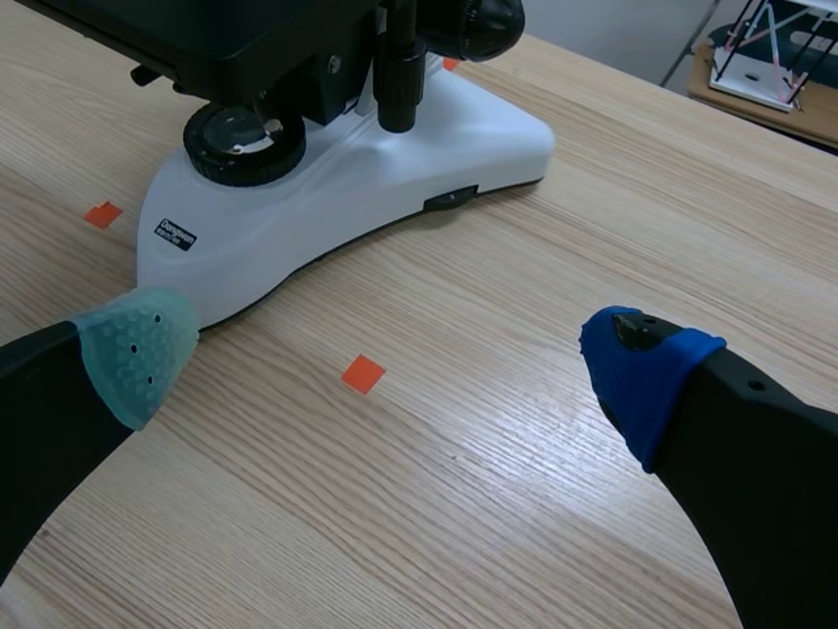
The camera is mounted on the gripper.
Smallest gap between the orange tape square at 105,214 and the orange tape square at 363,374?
roughly 19.5 centimetres
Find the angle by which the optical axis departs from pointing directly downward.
roughly 31°
